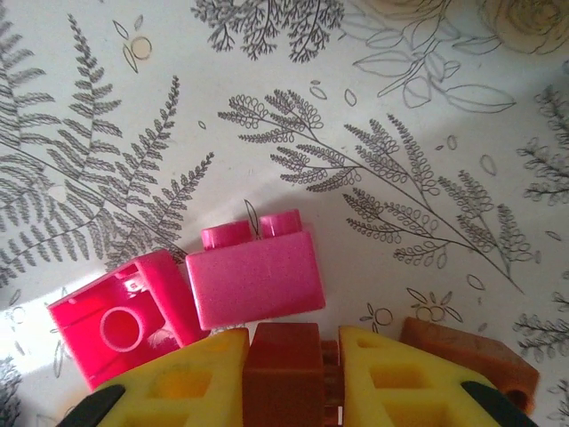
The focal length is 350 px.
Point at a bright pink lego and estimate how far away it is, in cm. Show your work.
Pixel: (245, 279)
Opposite edges: (191, 283), (315, 257)
Span in the image = sqrt((315 - 191)^2 + (283 - 257)^2) = 127 px
Actual span ≈ 3.1 cm
Distance = focal length * actual span / span in the image = 350 * 3.1 / 127 = 8.5 cm
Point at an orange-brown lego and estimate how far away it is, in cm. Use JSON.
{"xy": [486, 356], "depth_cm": 9.1}
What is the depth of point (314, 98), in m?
0.11
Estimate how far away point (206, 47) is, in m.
0.11
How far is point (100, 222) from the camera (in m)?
0.12
